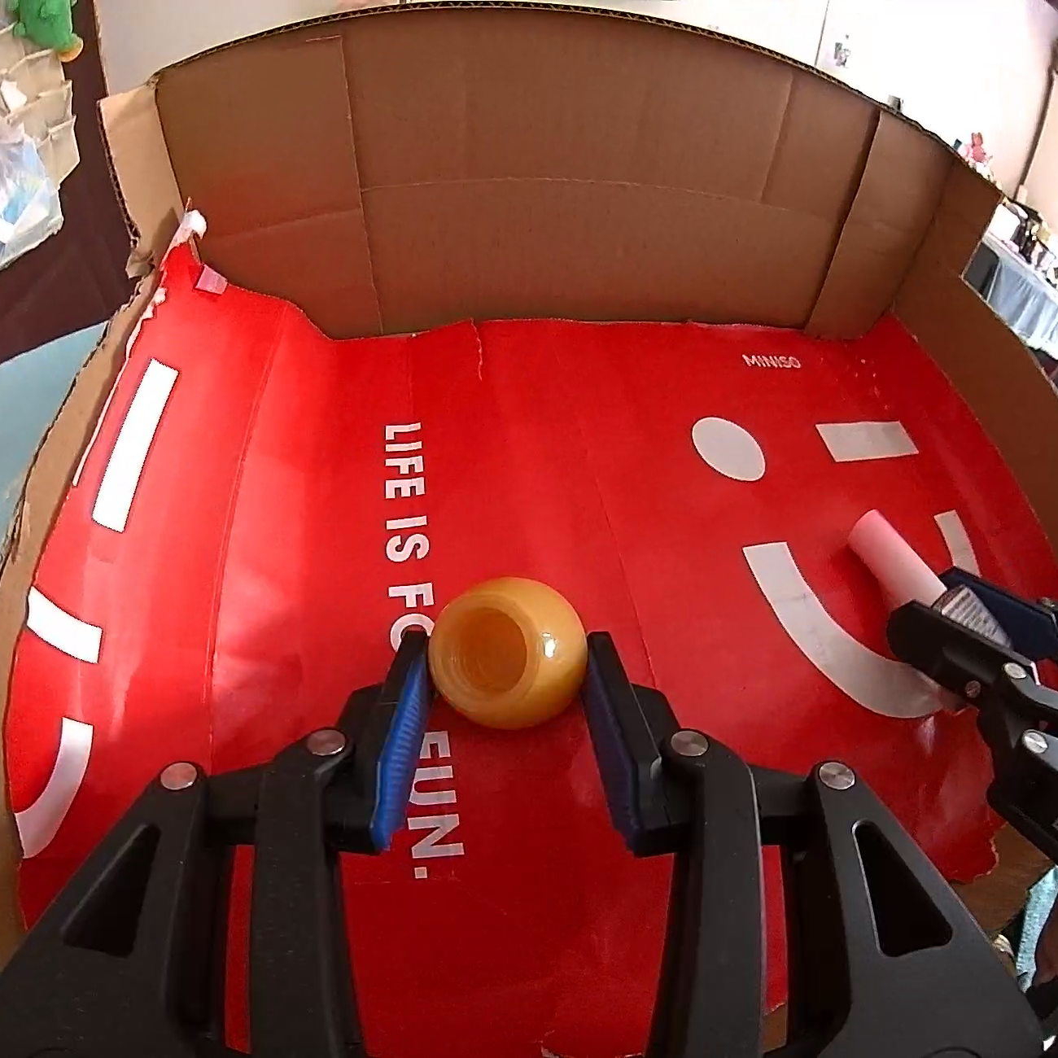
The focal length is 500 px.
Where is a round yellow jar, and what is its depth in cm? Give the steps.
Position in the image: (509, 664)
Opposite edges: (427, 653), (587, 653)
Apparent size = 587 - 427 = 160 px
Physical size ≈ 3.5 cm
Distance = focal length · physical size / apparent size = 500 · 3.5 / 160 = 10.9 cm
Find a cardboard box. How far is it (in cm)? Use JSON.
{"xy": [590, 204], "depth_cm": 16.2}
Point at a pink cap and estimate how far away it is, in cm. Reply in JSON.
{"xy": [891, 554], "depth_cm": 13.5}
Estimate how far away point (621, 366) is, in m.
0.194
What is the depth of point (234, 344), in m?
0.153
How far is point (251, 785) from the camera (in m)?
0.068
